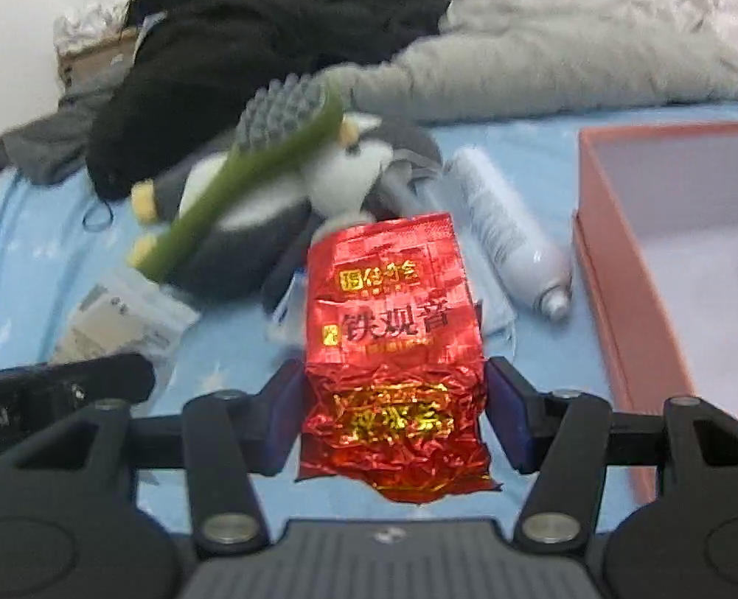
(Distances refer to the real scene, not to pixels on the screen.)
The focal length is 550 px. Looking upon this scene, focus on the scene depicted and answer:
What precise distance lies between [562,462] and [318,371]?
0.263 feet

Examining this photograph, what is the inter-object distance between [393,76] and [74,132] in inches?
26.14

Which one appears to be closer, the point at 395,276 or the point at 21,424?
the point at 21,424

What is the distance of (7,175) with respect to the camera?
2.949 feet

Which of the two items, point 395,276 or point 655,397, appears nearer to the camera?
point 395,276

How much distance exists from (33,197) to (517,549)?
38.42 inches

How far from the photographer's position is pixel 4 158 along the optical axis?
950 millimetres

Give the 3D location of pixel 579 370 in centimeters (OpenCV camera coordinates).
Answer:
(15.7, 5.6, 38.9)

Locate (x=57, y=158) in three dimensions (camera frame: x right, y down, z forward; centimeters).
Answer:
(-56.6, -23.8, 84.8)

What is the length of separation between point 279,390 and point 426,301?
5.7 cm

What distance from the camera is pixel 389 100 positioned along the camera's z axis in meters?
0.68

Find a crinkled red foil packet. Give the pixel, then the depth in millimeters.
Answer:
(394,342), 147 millimeters

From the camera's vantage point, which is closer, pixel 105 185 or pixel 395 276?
pixel 395 276

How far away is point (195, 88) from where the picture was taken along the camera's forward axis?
65.8cm

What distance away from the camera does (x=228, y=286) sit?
19.35 inches

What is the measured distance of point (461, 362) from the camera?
140 mm

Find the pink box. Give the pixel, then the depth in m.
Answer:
(618,301), 0.345 m

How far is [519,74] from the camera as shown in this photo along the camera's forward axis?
65.2 centimetres

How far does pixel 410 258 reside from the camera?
0.552 ft
